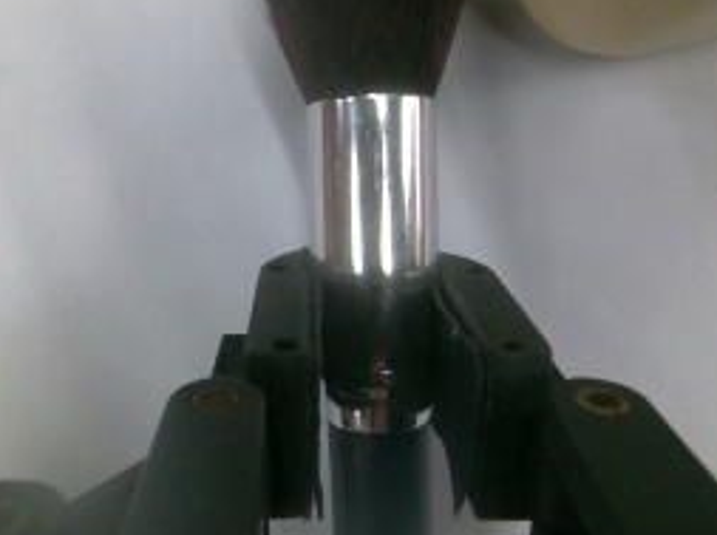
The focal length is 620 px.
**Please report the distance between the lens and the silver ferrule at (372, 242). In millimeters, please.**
About 85 mm

